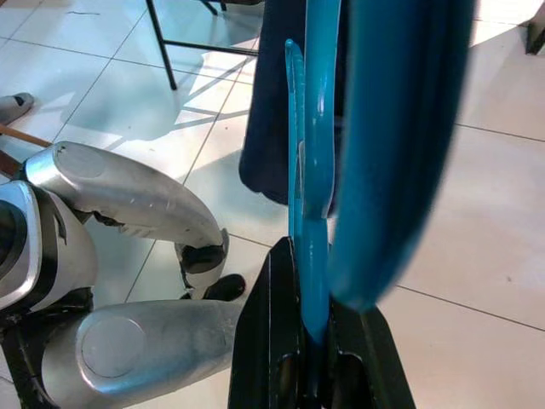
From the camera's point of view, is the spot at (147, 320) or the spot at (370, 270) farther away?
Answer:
The spot at (147, 320)
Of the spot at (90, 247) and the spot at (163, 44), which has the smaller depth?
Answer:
The spot at (90, 247)
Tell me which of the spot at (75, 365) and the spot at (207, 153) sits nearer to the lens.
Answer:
The spot at (75, 365)
